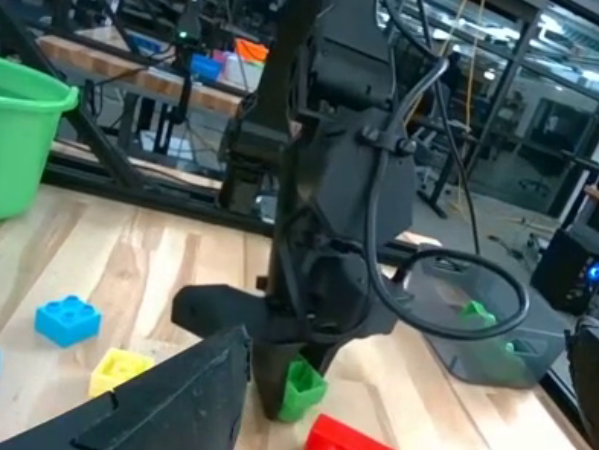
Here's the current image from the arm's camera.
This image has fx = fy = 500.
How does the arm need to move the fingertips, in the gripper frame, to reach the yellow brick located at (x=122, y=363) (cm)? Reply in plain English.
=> For the tool tip to get to the yellow brick located at (x=122, y=363), move it 18.7 centimetres to the left, 13.2 centimetres down and 20.6 centimetres forward.
